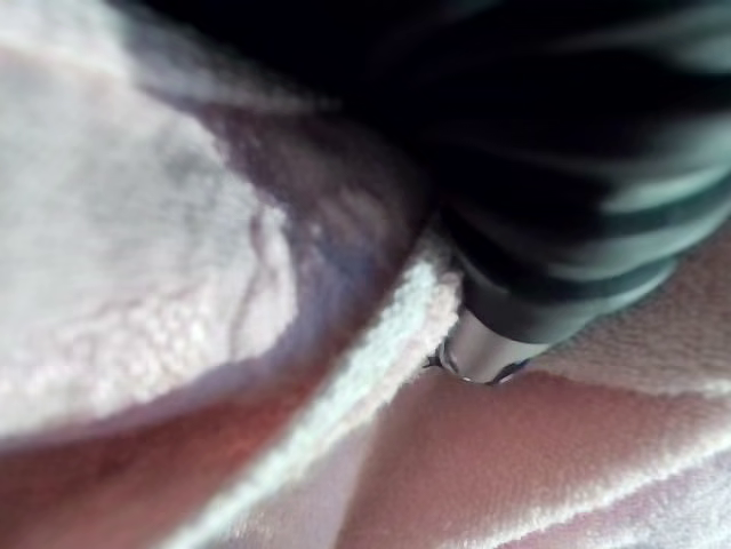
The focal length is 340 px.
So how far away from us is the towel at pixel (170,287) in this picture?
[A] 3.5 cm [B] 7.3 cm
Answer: B
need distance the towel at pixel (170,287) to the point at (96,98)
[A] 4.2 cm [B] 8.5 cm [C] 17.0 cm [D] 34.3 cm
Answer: A
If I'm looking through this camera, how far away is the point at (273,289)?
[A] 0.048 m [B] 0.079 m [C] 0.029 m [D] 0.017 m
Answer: B
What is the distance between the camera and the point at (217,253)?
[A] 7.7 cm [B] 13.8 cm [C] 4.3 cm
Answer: A
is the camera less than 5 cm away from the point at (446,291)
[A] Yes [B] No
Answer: B
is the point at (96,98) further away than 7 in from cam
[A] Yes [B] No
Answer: B
